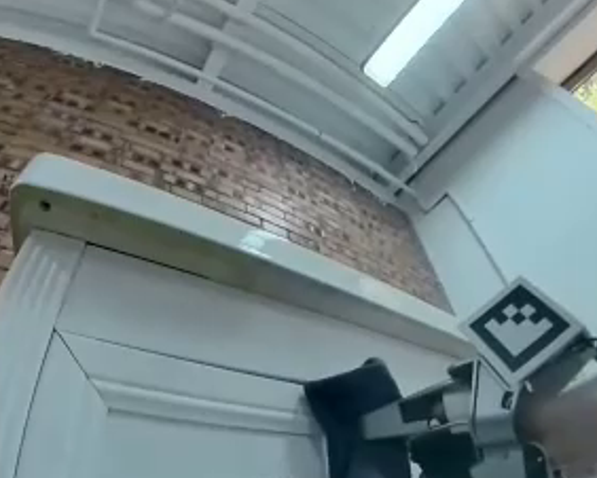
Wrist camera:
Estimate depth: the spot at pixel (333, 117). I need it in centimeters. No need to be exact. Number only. 231
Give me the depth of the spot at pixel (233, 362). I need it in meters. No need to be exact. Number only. 0.25
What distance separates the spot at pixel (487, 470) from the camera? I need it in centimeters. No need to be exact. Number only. 15
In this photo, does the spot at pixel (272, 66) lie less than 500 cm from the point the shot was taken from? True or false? True
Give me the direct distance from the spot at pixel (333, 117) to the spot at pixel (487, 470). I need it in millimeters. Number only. 2378
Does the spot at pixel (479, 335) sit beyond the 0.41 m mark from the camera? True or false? False
